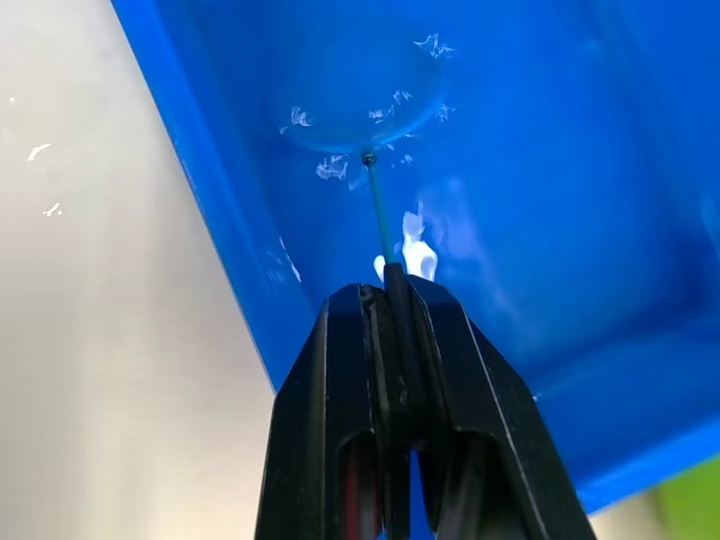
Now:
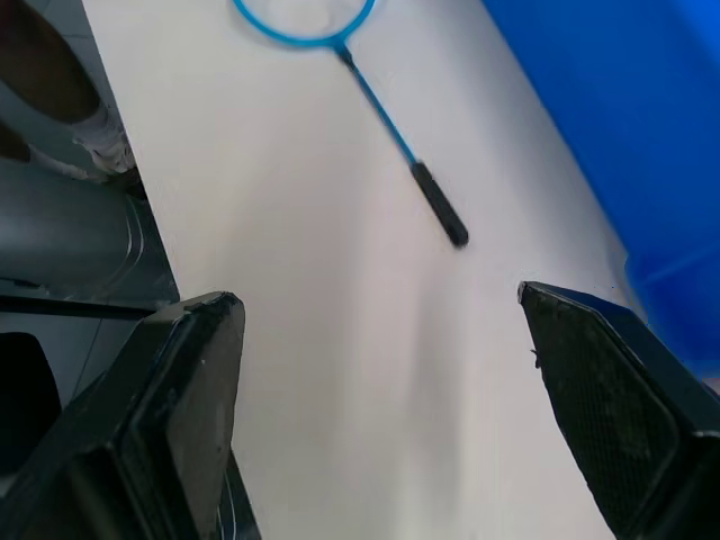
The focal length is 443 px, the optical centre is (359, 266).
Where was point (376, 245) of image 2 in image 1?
out of view
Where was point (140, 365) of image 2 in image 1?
on the gripper
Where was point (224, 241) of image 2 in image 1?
out of view
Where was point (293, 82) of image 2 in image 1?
out of view
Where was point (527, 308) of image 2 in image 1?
on the gripper
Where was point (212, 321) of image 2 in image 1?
on the gripper
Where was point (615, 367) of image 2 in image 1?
on the gripper
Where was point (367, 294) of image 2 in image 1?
out of view
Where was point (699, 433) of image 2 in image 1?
on the gripper
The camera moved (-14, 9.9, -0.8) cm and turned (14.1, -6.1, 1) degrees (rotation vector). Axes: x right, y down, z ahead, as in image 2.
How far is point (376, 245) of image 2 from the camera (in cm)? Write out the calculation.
In image 1: out of view, so can't triangulate
Depth ≈ 17.6 cm
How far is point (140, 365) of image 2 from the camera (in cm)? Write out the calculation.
In image 1: it moves with the camera, so can't triangulate
Depth ≈ 6.1 cm
